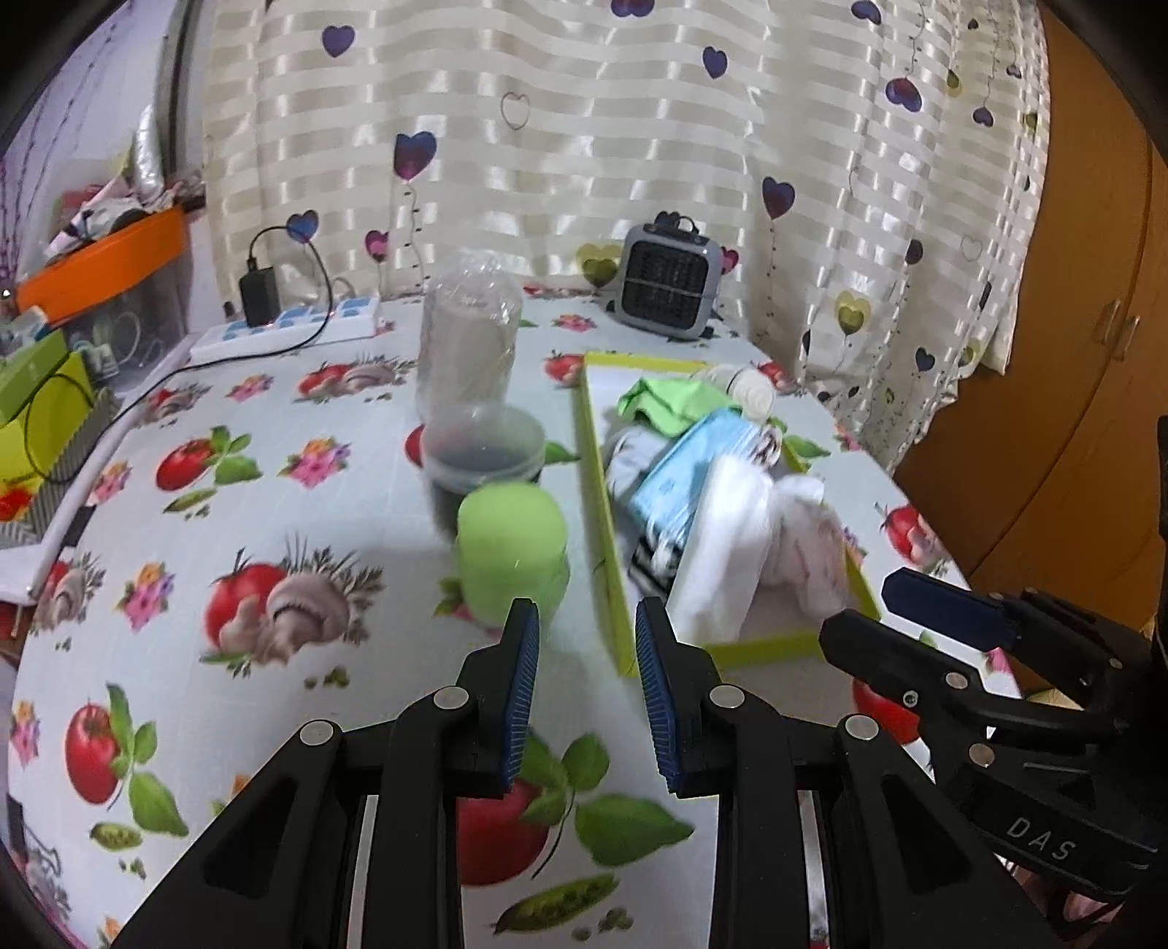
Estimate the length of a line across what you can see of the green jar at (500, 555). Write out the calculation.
True span ≈ 4.9 cm
Endpoints: (455, 560), (567, 549)
Span in the image = √((567 − 455)² + (560 − 549)²) = 113 px
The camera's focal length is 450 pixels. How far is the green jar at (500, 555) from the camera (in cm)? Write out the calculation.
Depth = focal length × true span / span in the image = 450 × 4.9 / 113 = 19.5 cm
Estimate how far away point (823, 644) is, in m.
0.120
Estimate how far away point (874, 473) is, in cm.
36.6
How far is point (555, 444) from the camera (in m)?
0.339
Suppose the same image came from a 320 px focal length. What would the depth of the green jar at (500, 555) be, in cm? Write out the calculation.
Depth = focal length × true span / span in the image = 320 × 4.9 / 113 = 13.9 cm
